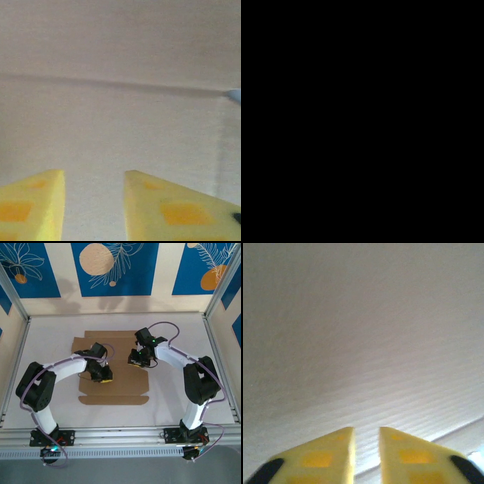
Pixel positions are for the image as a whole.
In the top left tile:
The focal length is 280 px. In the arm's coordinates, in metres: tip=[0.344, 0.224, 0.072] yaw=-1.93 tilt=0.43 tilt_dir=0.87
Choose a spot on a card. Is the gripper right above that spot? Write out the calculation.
Card: pixel (78, 111)
Where the gripper would land: (141, 110)
Gap right in the picture ≈ -0.038 m
Gap up in the picture ≈ -0.009 m
Picture right, in the arm's axes = (cos(yaw), sin(yaw)) = (cos(-1.93), sin(-1.93)) = (-0.352, -0.936)
Picture up, in the arm's axes = (-sin(yaw), cos(yaw)) = (0.936, -0.352)
Move = gap right × picture right + gap up × picture up = -0.038 × (-0.352, -0.936) + (-0.009) × (0.936, -0.352) = (0.005, 0.039) m
Target = tip + move = (0.344, 0.224) + (0.005, 0.039) = (0.349, 0.263) m
Length of the move = √(0.005² + 0.039²) = 0.039 m
Lined up (within 0.02 m)? 0.039 ≥ 0.02, so no
